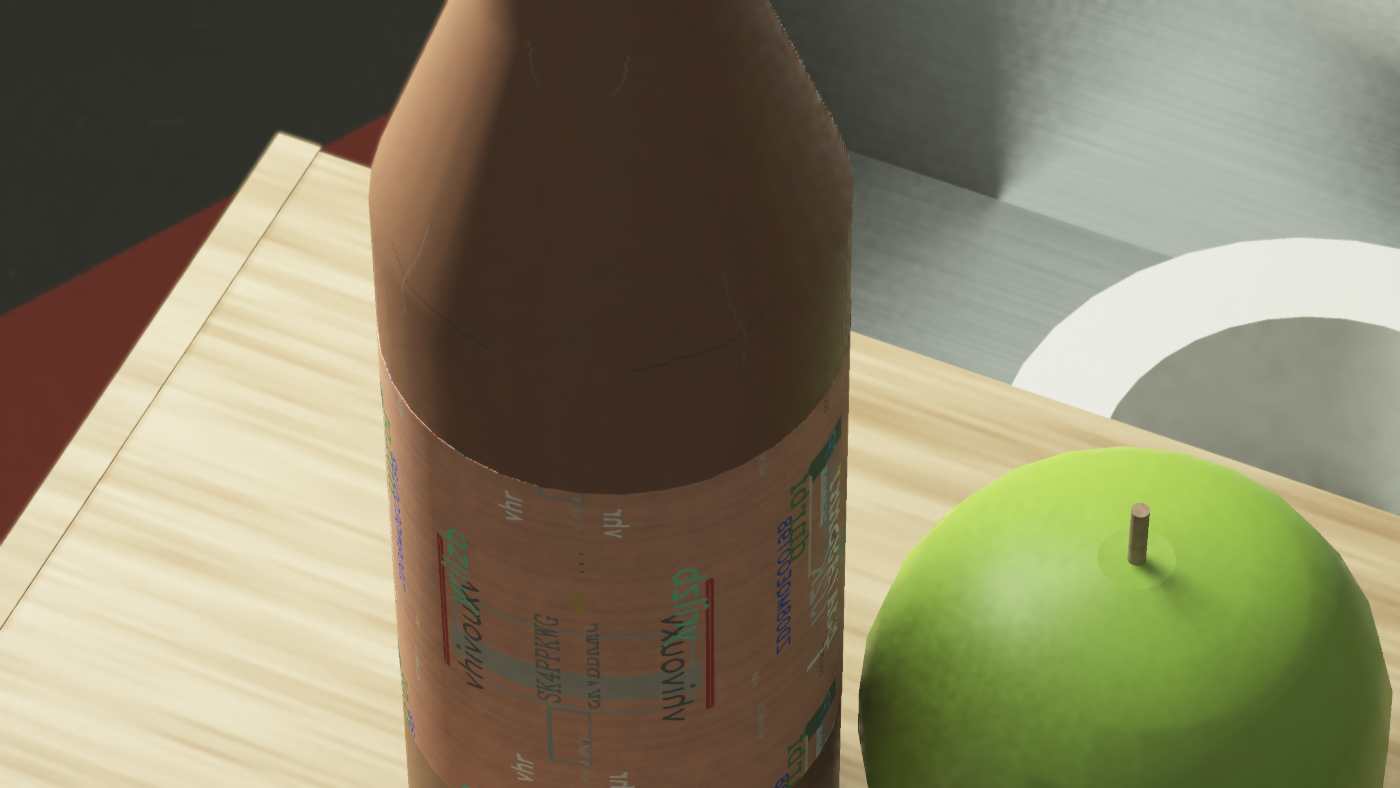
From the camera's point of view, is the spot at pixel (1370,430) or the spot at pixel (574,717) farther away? spot at pixel (1370,430)
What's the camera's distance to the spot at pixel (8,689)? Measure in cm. 87.2
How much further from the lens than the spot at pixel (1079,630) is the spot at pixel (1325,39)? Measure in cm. 24.5
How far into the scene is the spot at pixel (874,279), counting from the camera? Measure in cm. 109.5
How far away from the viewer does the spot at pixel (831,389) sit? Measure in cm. 75.9
